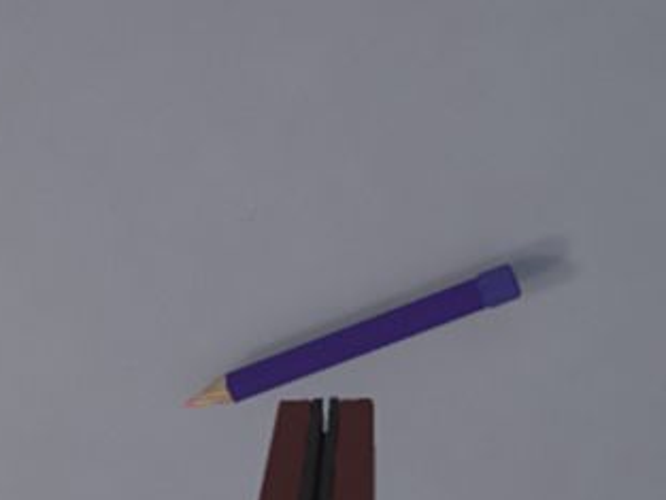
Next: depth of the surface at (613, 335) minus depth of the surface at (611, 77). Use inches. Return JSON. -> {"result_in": 1.2}
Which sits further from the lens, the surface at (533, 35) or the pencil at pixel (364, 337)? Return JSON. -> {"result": "pencil at pixel (364, 337)"}
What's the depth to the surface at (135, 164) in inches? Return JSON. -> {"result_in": 6.9}
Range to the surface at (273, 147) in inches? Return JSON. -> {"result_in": 6.7}
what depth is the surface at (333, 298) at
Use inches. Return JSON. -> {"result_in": 7.4}
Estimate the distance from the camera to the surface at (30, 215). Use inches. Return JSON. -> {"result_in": 7.1}
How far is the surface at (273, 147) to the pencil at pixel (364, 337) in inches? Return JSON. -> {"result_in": 2.1}
